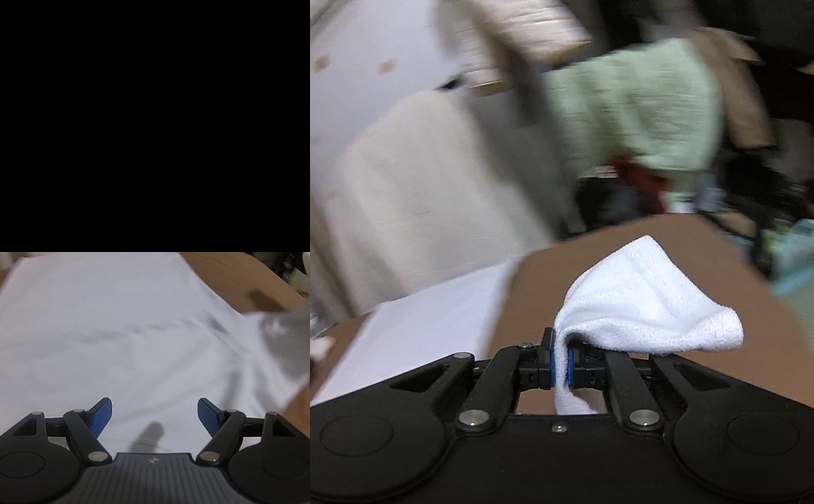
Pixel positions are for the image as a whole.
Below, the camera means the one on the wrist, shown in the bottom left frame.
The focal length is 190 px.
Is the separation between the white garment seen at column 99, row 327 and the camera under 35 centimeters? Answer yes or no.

Yes.

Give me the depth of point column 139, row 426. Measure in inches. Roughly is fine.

8

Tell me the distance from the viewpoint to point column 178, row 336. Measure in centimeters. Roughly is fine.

28

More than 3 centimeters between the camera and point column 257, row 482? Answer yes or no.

Yes.

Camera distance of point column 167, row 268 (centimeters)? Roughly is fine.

40

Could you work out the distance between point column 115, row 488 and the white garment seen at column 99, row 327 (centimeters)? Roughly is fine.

26

